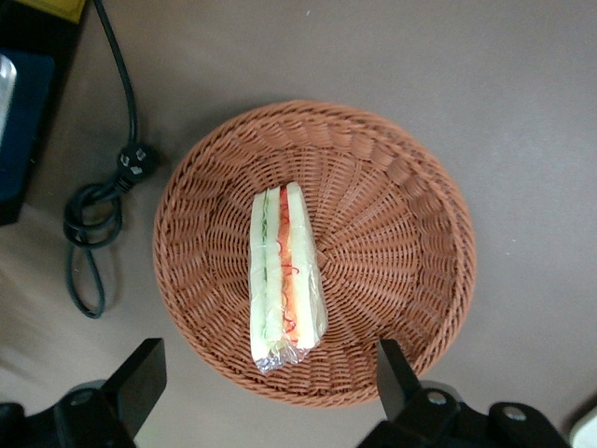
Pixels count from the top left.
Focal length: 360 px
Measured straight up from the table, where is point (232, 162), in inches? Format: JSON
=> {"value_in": 0.8}
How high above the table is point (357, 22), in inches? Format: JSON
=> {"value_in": 0.0}
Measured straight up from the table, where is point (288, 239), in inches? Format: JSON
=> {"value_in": 2.6}
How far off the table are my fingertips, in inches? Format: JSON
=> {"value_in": 8.5}
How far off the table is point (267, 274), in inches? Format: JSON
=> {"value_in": 3.3}
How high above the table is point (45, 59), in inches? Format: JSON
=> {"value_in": 1.8}
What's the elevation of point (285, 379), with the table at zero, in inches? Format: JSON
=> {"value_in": 1.6}
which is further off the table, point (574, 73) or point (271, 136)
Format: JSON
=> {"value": "point (271, 136)"}
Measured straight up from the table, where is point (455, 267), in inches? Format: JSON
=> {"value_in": 2.0}
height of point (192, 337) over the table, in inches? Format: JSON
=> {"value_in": 2.1}
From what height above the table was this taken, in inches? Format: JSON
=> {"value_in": 13.9}
